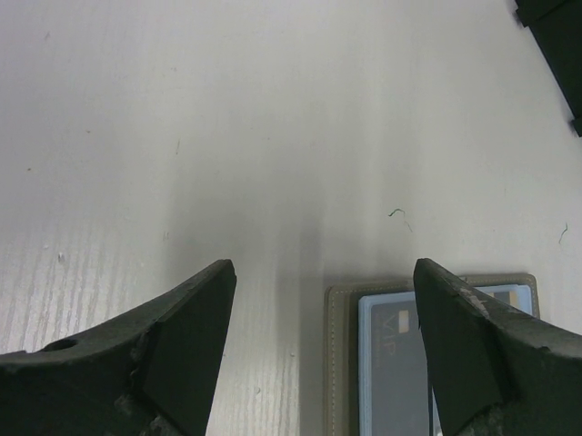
Prompt: I want the one farther from the camera, the spot at (306, 404) or the spot at (544, 198). Answer in JSON.
Response: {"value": "spot at (544, 198)"}

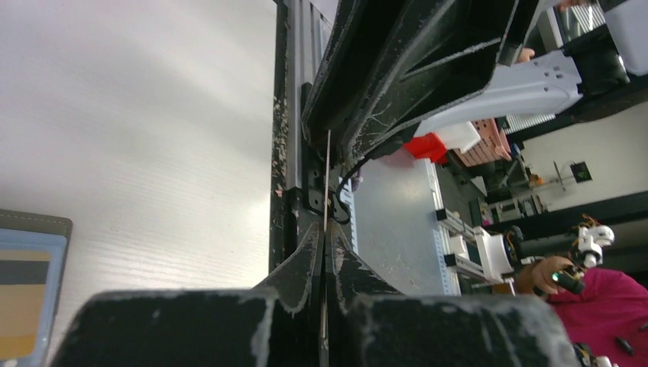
Prompt: I want the one farther from the camera, the spot at (623, 166) or the spot at (486, 125). Answer in JSON.
Response: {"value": "spot at (623, 166)"}

